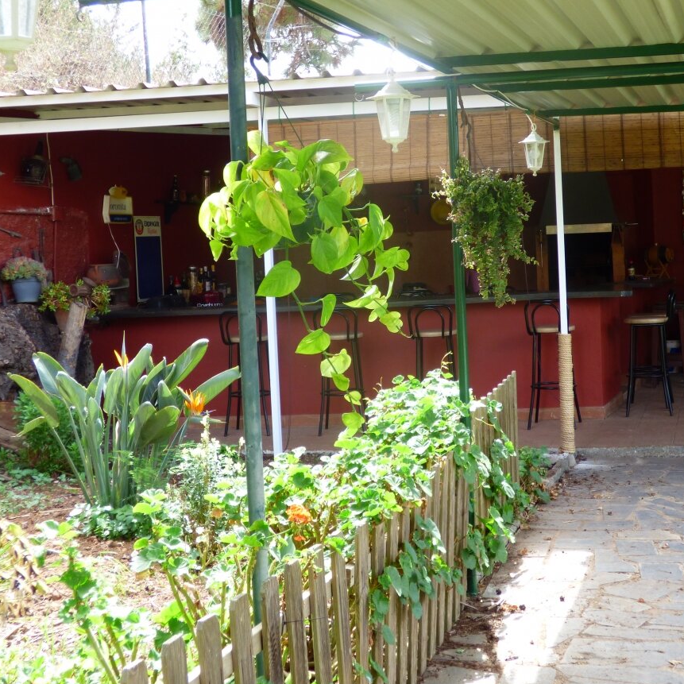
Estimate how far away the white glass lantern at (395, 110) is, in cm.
441.4
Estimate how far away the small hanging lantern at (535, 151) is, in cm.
590.8
